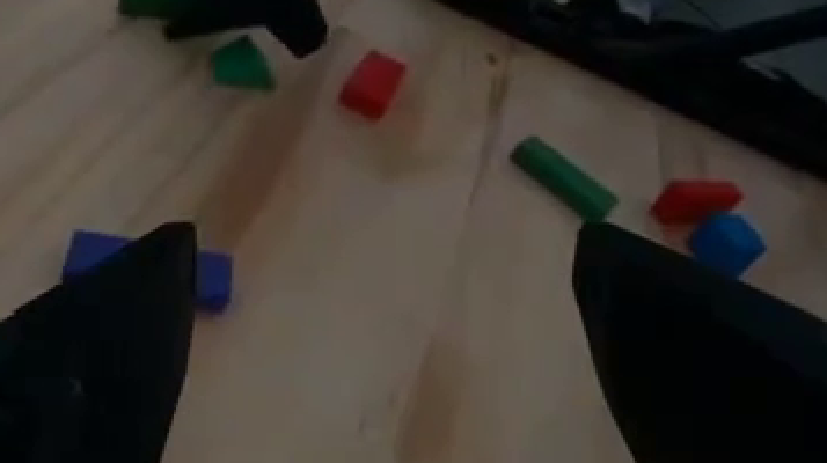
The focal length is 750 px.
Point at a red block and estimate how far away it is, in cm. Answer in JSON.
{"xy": [371, 89], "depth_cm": 51.7}
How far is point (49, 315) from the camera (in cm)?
7.7
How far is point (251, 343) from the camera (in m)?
0.347
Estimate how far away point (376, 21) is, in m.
0.624
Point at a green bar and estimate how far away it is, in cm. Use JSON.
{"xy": [540, 160], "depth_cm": 52.1}
